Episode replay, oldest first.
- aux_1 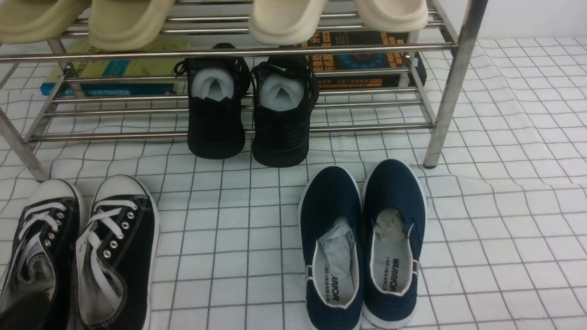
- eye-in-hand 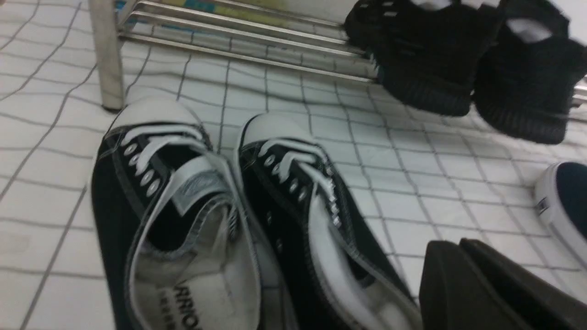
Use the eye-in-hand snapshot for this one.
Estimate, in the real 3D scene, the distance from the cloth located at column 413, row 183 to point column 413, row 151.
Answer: ~0.060 m
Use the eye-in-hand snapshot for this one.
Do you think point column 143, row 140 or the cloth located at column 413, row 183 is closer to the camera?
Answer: point column 143, row 140
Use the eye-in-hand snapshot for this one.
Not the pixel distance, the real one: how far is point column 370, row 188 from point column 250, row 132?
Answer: ~0.127 m
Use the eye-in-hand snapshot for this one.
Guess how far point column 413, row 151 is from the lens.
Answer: ~0.457 m
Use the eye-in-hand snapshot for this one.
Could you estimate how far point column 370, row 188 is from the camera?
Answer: ~0.388 m
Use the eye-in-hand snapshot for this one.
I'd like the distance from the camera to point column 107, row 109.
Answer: ~0.394 m
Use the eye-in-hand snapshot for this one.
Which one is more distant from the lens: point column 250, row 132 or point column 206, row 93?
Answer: point column 206, row 93
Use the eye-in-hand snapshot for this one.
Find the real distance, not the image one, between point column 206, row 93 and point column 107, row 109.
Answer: ~0.107 m
